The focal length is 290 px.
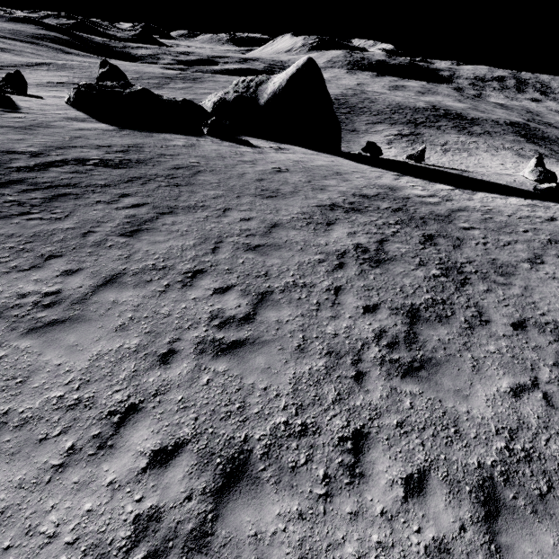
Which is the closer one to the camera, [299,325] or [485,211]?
[299,325]

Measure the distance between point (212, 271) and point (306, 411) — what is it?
4743mm

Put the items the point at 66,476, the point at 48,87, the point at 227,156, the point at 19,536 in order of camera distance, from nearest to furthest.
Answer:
the point at 19,536 → the point at 66,476 → the point at 227,156 → the point at 48,87

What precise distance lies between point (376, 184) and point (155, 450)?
53.0 feet

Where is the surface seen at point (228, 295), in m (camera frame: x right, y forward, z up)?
(-1.37, 7.76, -0.43)

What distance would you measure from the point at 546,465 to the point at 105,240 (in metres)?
11.9

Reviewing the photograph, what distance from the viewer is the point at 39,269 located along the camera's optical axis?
7816 mm

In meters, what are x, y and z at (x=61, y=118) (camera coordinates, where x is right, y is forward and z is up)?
(-13.83, 18.41, 10.23)

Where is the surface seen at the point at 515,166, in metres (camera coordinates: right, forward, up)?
(31.02, 37.72, 14.81)

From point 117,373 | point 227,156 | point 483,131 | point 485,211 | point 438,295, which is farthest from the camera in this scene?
point 483,131

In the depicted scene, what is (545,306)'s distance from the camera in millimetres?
8710

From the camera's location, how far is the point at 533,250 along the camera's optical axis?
11515 millimetres

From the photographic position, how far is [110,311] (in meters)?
6.94

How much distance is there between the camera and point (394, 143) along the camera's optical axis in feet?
159

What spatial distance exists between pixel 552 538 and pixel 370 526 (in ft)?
9.10

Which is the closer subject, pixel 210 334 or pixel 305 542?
pixel 305 542

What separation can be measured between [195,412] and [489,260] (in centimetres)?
1111

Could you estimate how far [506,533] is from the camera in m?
4.27

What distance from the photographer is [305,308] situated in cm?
765

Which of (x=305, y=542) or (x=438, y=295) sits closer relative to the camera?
(x=305, y=542)

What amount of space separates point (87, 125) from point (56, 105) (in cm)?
644

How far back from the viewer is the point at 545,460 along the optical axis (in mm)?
5158

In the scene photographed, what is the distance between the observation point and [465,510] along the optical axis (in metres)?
4.45
